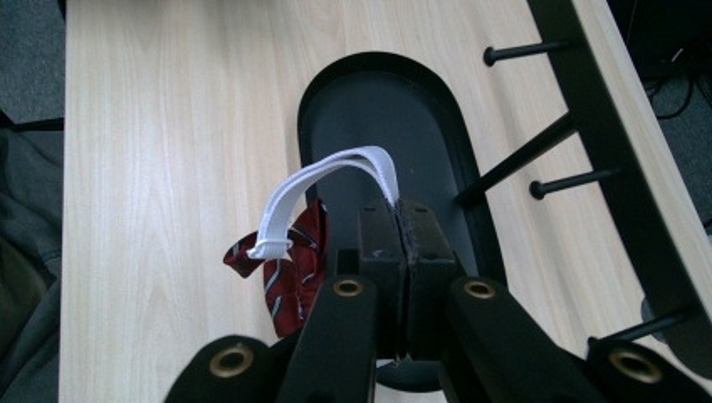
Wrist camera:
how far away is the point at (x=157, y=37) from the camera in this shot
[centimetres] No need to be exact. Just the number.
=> 36
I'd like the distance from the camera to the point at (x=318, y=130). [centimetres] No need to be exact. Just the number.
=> 35
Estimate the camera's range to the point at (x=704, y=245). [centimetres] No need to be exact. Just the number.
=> 15
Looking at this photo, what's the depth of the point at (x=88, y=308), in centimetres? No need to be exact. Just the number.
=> 28
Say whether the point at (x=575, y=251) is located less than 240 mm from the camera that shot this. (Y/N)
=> N
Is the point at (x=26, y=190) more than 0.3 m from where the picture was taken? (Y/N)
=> Y
